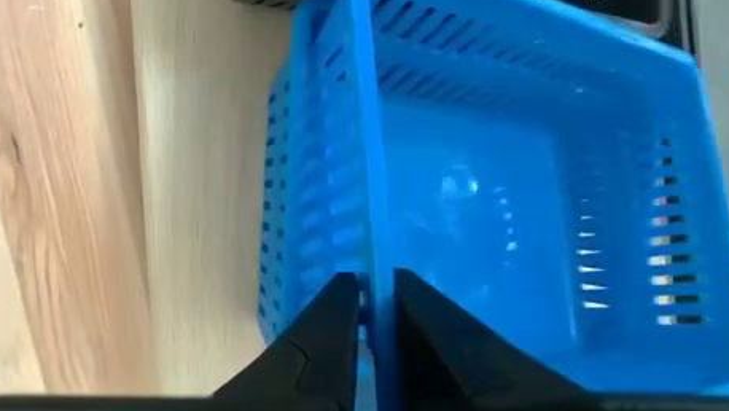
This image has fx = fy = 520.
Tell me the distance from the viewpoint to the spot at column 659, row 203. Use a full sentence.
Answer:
The camera is separated from the spot at column 659, row 203 by 20.9 centimeters.
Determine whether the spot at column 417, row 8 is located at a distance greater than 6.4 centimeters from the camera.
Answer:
Yes.
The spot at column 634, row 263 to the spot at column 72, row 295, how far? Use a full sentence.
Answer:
From the spot at column 634, row 263 to the spot at column 72, row 295 it is 22.5 centimeters.
